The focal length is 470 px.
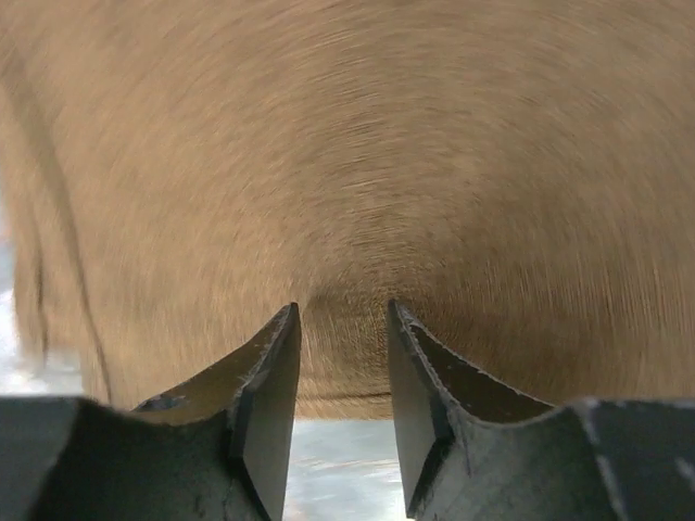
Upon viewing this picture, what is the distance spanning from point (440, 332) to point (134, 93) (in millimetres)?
132

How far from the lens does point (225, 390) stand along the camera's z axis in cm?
8.1

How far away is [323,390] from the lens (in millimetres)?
166

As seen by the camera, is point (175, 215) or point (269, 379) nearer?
point (269, 379)

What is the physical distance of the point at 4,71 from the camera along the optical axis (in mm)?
178

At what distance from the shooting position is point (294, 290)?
16.0cm

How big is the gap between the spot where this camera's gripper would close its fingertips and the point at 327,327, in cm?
1.2

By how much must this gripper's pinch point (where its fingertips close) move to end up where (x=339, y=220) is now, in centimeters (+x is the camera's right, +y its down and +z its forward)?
(-0.1, -3.0, 0.1)

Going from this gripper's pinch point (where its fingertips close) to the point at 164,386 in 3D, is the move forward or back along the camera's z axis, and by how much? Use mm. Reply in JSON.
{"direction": "forward", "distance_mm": 35}

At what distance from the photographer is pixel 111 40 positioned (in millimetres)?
162

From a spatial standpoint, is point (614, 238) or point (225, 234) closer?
point (614, 238)

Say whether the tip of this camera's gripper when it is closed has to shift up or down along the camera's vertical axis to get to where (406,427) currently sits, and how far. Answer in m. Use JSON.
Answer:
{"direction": "down", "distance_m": 0.020}

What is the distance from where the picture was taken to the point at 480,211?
0.444 feet

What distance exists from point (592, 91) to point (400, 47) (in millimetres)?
53

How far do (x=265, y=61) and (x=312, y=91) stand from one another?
0.02 meters

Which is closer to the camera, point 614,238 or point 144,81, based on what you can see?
point 614,238

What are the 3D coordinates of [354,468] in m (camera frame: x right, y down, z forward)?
(0.003, 0.076, 0.171)

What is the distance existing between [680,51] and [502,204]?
56 millimetres

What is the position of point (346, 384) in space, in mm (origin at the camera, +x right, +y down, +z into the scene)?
(0, 43, 162)

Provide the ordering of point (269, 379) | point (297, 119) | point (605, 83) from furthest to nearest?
1. point (297, 119)
2. point (605, 83)
3. point (269, 379)

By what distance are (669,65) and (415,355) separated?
3.83 inches

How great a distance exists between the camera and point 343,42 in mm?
139

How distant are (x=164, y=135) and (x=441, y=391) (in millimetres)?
132

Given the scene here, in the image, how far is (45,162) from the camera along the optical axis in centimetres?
18.2

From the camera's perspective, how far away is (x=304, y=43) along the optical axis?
142 millimetres

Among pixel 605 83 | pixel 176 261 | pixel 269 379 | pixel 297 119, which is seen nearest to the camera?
pixel 269 379

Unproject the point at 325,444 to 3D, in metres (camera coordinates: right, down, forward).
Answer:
(-0.008, 0.068, 0.172)
